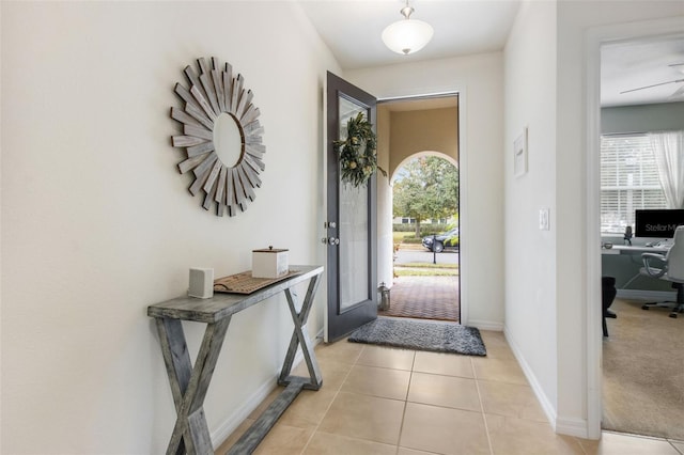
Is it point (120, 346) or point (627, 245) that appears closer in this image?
point (120, 346)

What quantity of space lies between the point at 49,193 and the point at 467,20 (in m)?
3.01

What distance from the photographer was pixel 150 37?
4.03 feet

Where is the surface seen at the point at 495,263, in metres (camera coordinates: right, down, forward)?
(1.50, 0.35, 3.23)

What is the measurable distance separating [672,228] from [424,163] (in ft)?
23.4

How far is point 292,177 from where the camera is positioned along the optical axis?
2455 mm

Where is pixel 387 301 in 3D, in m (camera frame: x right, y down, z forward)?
(0.55, 0.89, 3.98)

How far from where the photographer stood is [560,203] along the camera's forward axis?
169 centimetres

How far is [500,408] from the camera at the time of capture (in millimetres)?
1911

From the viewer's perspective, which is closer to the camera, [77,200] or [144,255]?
[77,200]

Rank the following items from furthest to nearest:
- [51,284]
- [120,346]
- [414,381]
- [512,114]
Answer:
[512,114] → [414,381] → [120,346] → [51,284]

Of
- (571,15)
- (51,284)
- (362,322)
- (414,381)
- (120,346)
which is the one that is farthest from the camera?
(362,322)

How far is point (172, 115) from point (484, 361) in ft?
8.55

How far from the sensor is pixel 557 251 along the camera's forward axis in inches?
67.0

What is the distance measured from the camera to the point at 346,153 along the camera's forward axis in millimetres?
2982

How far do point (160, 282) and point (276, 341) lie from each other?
113 centimetres

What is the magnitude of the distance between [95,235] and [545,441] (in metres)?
2.13

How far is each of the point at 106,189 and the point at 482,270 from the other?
3131mm

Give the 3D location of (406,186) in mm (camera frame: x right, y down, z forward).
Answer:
(2137, -1360, 10914)

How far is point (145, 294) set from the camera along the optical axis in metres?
1.22

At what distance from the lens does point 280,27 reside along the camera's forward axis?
2.26m

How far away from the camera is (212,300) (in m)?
1.29

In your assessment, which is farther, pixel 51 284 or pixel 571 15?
pixel 571 15
